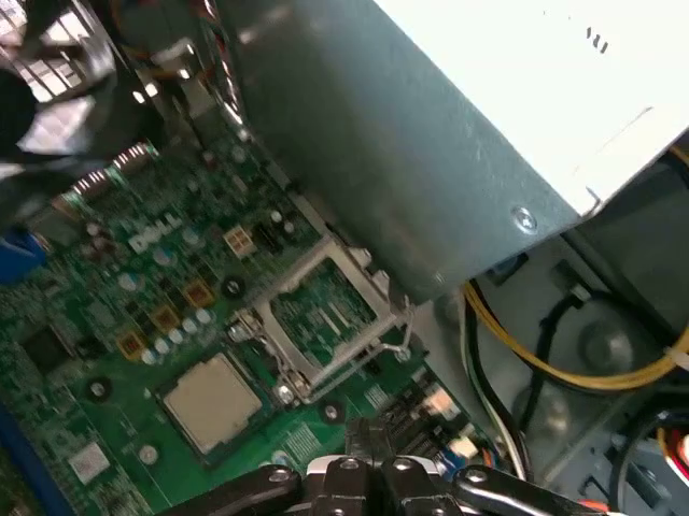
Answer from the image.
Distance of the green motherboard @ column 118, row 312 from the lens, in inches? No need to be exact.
8in
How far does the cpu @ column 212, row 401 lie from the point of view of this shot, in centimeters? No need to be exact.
19cm
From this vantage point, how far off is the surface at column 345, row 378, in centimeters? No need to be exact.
20cm
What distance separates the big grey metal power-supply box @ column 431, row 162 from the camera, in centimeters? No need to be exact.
10cm
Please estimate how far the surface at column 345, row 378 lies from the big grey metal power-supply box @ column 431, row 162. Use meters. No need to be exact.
0.13m
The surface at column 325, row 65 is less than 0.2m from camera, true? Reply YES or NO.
YES
